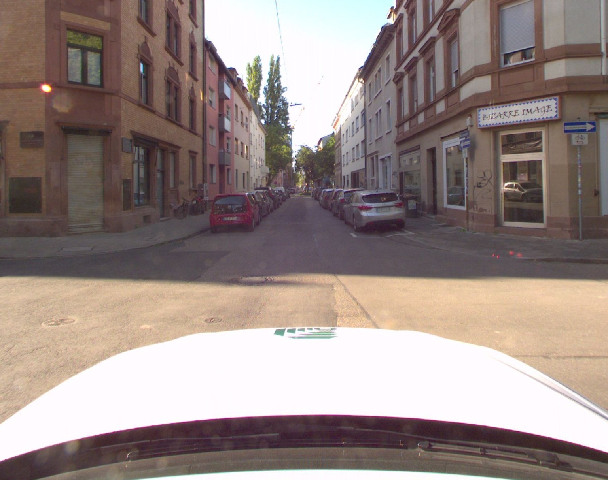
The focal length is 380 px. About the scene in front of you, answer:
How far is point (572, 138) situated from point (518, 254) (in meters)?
3.55

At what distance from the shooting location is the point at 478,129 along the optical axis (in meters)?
11.8

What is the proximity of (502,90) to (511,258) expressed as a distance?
18.3 ft

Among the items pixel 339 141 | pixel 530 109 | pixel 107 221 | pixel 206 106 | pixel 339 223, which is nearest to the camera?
pixel 530 109

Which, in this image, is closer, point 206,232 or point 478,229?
point 478,229

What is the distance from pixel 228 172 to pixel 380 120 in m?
14.5

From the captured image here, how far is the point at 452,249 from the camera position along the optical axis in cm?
996

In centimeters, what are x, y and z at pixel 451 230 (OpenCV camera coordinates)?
(480, -35, 1263)

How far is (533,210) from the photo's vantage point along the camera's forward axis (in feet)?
43.8

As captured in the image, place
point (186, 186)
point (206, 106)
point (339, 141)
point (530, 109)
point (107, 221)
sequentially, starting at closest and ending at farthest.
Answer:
point (530, 109), point (107, 221), point (186, 186), point (206, 106), point (339, 141)

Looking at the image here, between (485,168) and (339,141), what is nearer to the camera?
(485,168)

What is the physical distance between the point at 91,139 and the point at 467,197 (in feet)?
41.1

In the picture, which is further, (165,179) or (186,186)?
(186,186)

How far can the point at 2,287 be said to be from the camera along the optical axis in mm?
6423

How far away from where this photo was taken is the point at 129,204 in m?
13.7

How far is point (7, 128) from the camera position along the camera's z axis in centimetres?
1159

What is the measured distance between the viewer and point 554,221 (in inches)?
420

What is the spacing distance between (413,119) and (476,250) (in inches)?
423

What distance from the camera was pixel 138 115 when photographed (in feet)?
46.8

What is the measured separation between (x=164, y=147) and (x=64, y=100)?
5.91 meters

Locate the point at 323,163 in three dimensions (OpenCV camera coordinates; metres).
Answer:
(3.50, -13.86, 68.33)

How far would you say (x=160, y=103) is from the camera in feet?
54.4

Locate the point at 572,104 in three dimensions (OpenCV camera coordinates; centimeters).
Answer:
(725, -360, 999)
